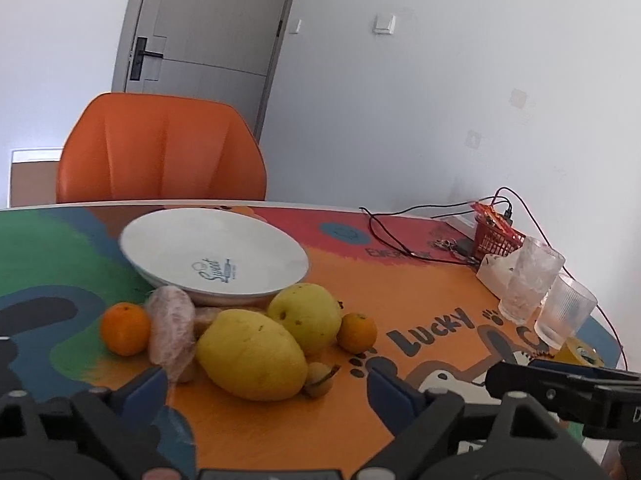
With an aperture of 10 cm, is the gripper wide enough for the big yellow fruit located at (247, 352)? -> yes
When the red basket located at (490, 241) is moved to the big yellow fruit located at (247, 352), does it go right or left in the photo? -> left
Suppose the big yellow fruit located at (247, 352) doesn't move. Would the red basket located at (490, 241) have to travel farther from the camera or closer to the camera to reach it? -> closer
Assuming the big yellow fruit located at (247, 352) stays put, should the red basket located at (490, 241) be carried down or up in the picture to reach it? -> down
To bring the white bowl located at (223, 257) over to the big yellow fruit located at (247, 352), does the robot need to move it down or up in the image? -> down
In the picture, would the red basket located at (490, 241) be moved right or left to get to the white bowl located at (223, 257)? -> left
